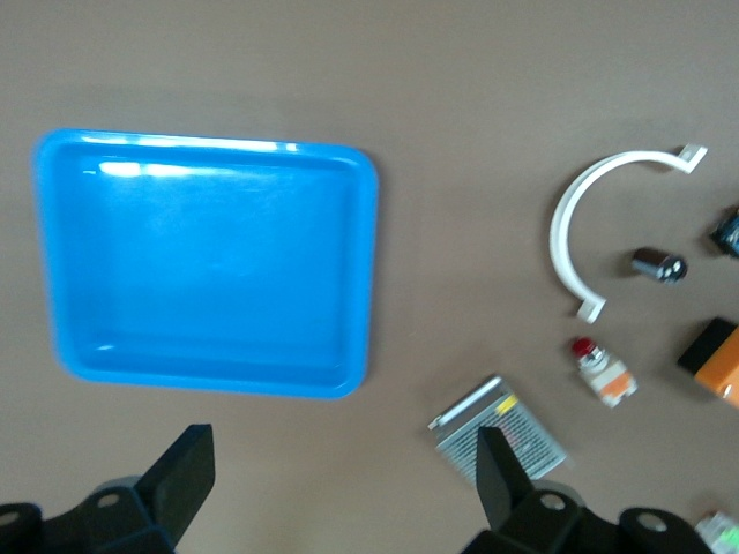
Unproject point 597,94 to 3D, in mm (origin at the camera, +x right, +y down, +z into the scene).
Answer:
(221, -185, 437)

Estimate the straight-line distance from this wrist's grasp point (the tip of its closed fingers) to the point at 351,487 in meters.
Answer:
0.432

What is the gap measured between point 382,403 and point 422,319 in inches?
4.42

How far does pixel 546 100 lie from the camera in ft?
1.441

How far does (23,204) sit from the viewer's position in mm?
469

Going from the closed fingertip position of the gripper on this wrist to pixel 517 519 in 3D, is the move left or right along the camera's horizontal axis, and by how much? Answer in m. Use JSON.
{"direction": "right", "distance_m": 0.042}

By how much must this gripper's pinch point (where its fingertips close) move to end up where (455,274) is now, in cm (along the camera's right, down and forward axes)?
(9.9, -7.1, 31.9)

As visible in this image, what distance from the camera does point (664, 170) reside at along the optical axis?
45.3cm

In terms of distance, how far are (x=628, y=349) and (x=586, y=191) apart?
18.9cm

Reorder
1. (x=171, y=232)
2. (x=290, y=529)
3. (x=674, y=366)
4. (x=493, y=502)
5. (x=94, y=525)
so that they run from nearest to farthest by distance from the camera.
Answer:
1. (x=94, y=525)
2. (x=493, y=502)
3. (x=171, y=232)
4. (x=674, y=366)
5. (x=290, y=529)

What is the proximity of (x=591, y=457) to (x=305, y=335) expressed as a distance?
0.375 m

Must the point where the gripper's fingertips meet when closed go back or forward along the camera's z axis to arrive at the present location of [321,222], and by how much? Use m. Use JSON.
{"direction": "forward", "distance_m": 0.306}

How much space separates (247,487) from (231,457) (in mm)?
46

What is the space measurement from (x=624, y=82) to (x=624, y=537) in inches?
18.20

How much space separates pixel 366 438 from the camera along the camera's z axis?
534 millimetres

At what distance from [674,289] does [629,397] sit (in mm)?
135

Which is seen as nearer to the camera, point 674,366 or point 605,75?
point 605,75

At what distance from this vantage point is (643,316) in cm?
49.3

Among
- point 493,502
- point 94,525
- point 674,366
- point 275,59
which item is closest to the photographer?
point 94,525

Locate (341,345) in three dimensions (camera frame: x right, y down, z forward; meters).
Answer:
(-0.036, 0.071, 0.501)

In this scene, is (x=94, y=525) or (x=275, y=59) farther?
(x=275, y=59)

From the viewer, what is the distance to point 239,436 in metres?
0.535

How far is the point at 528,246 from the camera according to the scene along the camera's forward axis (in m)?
0.475

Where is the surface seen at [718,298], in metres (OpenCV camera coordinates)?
(0.379, 0.018, 0.487)

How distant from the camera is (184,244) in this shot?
1.566ft

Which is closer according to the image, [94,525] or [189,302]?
[94,525]

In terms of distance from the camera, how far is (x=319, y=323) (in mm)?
497
